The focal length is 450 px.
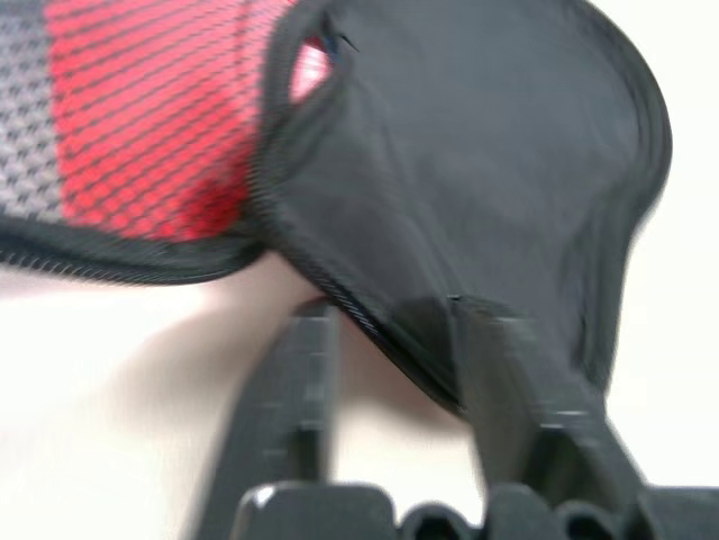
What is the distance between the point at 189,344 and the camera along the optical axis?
4.73 inches

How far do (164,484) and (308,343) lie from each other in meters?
0.063

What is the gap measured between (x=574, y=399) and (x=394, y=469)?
61 millimetres

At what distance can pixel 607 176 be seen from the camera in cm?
22.1

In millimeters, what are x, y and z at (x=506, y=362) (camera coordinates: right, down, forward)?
(25, 16, 75)

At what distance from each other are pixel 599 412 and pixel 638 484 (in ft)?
0.037

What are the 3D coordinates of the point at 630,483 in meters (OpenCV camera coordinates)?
(0.041, 0.032, 0.066)

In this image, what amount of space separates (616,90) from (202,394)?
0.278m

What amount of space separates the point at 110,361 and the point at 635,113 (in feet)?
0.949

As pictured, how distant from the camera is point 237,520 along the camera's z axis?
0.061 m

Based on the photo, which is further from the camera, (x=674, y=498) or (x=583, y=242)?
(x=583, y=242)

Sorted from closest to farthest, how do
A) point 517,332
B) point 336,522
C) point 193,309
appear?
point 336,522
point 517,332
point 193,309

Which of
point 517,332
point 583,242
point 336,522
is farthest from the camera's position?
point 583,242

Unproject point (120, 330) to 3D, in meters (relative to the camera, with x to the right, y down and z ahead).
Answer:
(-0.065, 0.016, 0.118)

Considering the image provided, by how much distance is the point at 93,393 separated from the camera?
0.368 feet

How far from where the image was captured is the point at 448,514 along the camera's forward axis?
0.206ft

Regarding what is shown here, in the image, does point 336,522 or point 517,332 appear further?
point 517,332

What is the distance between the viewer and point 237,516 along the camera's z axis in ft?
0.202

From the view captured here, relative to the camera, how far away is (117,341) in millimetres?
117

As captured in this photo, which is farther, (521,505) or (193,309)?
(193,309)

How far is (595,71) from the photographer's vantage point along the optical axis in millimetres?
263

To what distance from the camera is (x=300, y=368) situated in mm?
73
